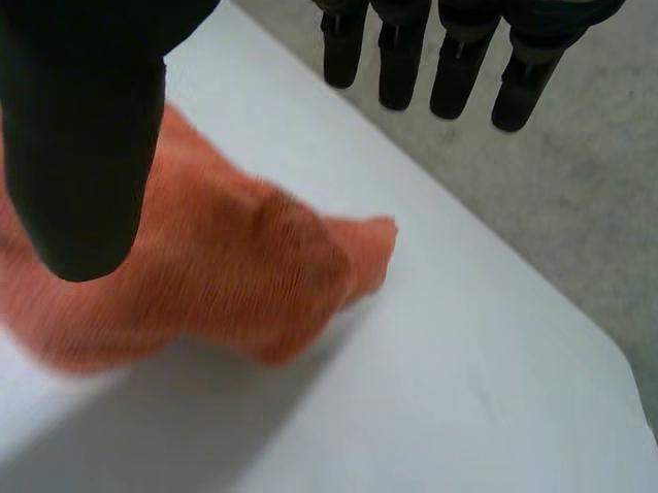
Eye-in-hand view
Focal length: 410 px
> Identify whichever of the point at (546, 214) and the point at (29, 454) lies farther from the camera.
The point at (546, 214).
> For this image, is the camera closer to the point at (418, 158) or not, when compared with the point at (574, 105)?
No.
> For this image, determine the depth of the point at (284, 69). I need it in meters.
0.650 m.
> Camera-to-point at (150, 370) range (meters)?
0.211 m.
